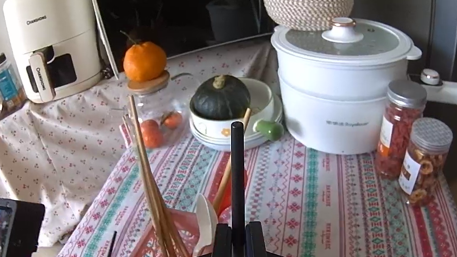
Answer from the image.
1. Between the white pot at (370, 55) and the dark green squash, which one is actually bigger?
the white pot
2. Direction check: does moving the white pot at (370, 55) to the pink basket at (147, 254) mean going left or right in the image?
left
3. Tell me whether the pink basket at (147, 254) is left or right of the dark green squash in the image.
left
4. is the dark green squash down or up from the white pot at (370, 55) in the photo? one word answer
down
